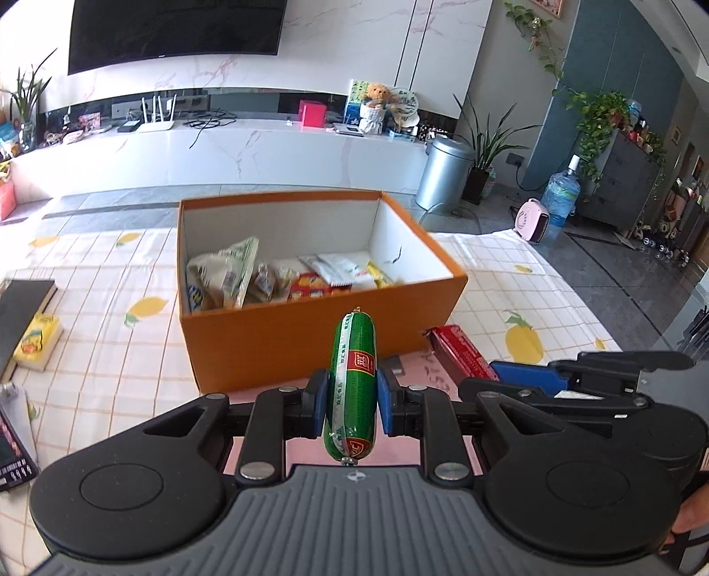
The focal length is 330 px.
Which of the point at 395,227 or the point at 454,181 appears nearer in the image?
the point at 395,227

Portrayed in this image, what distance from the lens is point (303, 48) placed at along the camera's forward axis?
1.341 meters

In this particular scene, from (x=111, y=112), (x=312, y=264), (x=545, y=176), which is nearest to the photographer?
(x=312, y=264)

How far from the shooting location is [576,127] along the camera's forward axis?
1947 millimetres

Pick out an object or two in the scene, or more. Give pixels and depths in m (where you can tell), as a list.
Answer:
- red bar (457, 350): 0.197 m
- orange box (310, 337): 0.299 m
- yellow packet (38, 341)
- dark book (20, 315)
- green sausage stick (352, 381): 0.133 m

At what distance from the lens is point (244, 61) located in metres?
1.309

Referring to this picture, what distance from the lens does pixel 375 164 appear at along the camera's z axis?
167.9 centimetres

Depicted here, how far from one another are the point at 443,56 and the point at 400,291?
190.1 cm

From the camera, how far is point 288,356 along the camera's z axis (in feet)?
1.002

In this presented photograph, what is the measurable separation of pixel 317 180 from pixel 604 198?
7.958 feet

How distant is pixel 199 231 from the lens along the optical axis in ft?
1.276

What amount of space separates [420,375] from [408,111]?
1.739m

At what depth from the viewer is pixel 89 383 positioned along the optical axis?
263 mm

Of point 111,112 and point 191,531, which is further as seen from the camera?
point 111,112

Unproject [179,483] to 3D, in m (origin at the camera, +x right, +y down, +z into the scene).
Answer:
(-0.035, 0.037, 0.051)

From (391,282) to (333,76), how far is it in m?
1.553

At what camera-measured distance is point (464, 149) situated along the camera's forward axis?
1510mm

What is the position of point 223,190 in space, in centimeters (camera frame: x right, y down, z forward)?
(-66.1, -53.1, 148.8)
